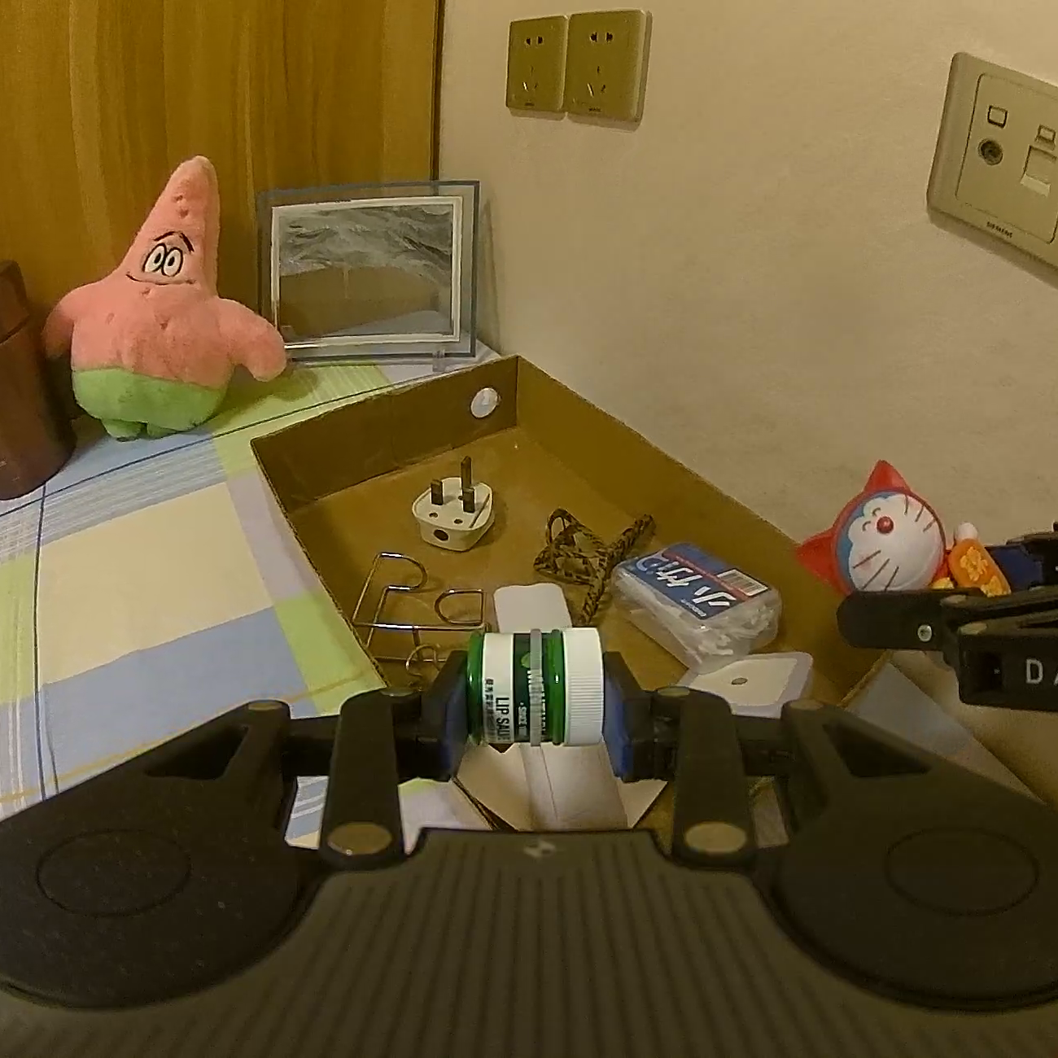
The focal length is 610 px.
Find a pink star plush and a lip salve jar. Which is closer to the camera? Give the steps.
Pink star plush: pixel (155, 347), depth ~ 40.2 cm
Lip salve jar: pixel (535, 684), depth ~ 13.2 cm
Comparison: 13.2 < 40.2
Closer: lip salve jar
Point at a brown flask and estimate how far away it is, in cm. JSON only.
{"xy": [32, 424], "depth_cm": 39.0}
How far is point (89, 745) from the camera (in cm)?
25.0
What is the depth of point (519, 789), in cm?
25.2
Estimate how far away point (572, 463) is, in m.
0.44
